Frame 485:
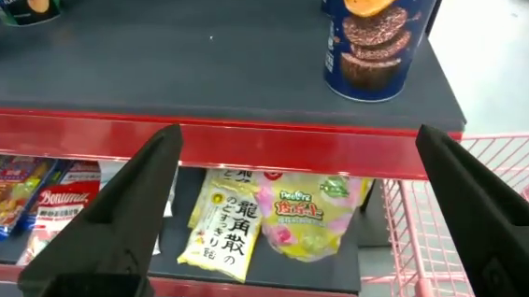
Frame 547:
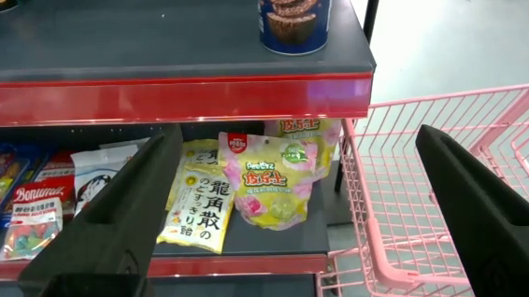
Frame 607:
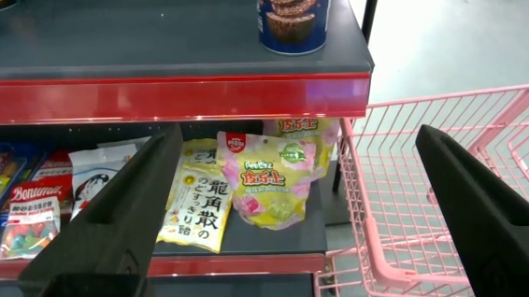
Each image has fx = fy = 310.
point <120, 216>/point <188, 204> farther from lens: Point <188, 204>.
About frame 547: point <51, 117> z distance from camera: 27.8 cm.
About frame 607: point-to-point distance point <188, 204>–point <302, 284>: 33.6 cm.
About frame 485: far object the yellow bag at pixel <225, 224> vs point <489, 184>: The yellow bag at pixel <225, 224>.
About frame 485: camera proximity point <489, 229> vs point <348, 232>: Point <489, 229>.
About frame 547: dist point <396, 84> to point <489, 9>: 123.5 cm.
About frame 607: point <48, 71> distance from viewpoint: 27.2 cm.
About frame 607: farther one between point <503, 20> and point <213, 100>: Point <503, 20>.
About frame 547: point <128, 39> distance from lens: 30.9 cm.
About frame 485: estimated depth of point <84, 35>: 32.0 cm.
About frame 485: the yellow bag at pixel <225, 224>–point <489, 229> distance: 56.9 cm.
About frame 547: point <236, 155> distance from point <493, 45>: 229.3 cm.
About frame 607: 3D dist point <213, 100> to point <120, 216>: 19.9 cm.
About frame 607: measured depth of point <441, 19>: 222.2 cm.
